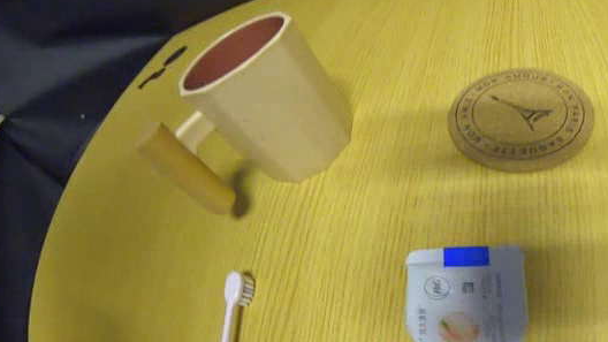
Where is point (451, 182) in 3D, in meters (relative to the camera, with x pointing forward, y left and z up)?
(0.181, -0.076, -0.006)

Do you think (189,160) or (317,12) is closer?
(189,160)

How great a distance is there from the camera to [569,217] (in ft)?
0.437

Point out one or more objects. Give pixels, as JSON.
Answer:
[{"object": "toothpaste", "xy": [464, 316]}]

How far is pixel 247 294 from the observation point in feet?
0.696

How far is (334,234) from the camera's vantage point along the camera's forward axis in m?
0.202

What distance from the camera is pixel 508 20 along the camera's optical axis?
0.815ft

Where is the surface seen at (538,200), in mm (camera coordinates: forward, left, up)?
(147, -108, -15)

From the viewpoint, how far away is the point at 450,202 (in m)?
0.174

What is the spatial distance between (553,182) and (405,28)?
0.722 feet

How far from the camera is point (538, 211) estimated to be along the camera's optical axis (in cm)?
14.4

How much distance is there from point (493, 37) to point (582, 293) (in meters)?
0.222

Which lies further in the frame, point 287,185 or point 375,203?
point 287,185

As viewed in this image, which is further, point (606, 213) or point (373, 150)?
point (373, 150)

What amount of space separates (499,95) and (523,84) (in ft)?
0.060

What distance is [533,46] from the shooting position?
21.5 centimetres

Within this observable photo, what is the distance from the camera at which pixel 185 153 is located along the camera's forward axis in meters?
0.220

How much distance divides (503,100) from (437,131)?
0.154 feet
